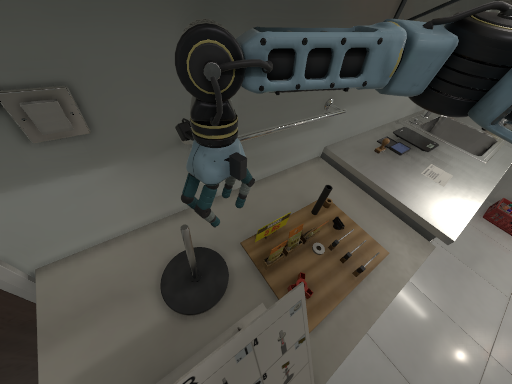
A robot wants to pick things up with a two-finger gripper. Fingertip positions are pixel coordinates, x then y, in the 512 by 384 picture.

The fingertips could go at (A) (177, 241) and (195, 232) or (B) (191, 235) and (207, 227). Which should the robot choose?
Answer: A

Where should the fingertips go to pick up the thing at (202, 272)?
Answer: [[176, 237], [195, 232]]

